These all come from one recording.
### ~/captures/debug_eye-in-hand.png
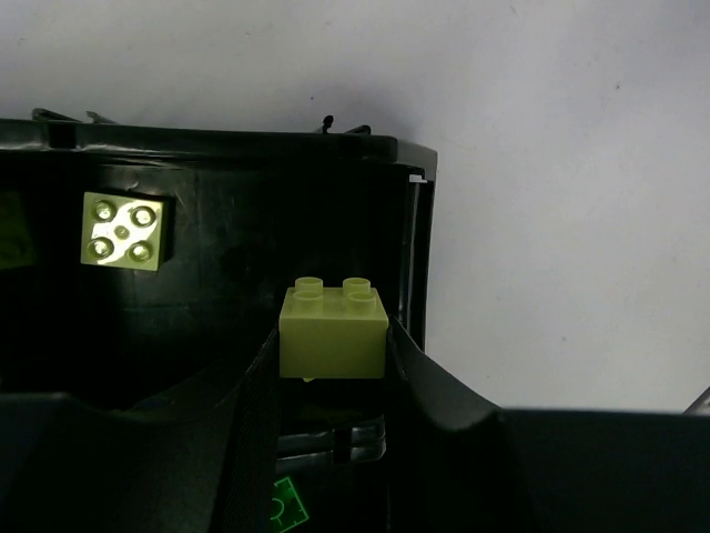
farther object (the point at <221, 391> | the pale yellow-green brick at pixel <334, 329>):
the pale yellow-green brick at pixel <334, 329>
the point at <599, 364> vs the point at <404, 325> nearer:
the point at <404, 325>
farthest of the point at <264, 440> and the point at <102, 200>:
the point at <102, 200>
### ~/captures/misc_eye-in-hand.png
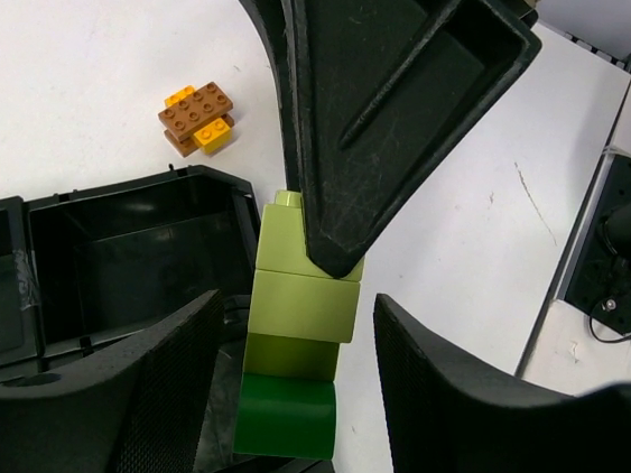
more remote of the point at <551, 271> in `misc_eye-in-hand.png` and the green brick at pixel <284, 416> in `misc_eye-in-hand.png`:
the point at <551, 271> in `misc_eye-in-hand.png`
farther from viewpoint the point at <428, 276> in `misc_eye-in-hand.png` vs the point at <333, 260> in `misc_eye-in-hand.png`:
the point at <428, 276> in `misc_eye-in-hand.png`
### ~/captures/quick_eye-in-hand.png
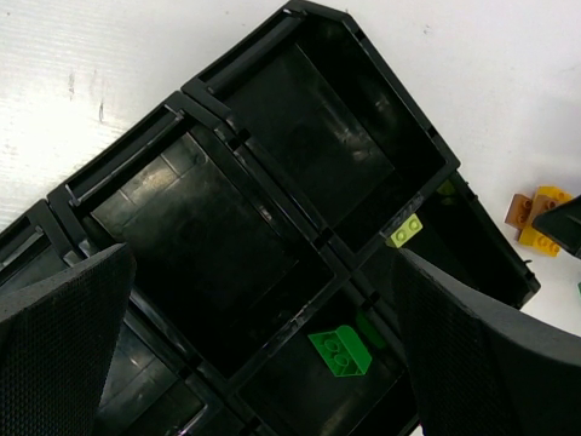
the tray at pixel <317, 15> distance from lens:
344 mm
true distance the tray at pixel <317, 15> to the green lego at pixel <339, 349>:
266 mm
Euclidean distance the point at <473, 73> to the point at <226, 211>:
279 mm
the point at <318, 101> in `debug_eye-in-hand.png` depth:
218 mm
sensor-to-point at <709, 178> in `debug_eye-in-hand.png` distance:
294 mm
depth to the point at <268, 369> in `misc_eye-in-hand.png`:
132 mm
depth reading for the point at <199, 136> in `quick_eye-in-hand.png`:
367 mm
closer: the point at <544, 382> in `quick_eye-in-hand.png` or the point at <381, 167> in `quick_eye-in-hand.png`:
the point at <544, 382> in `quick_eye-in-hand.png`
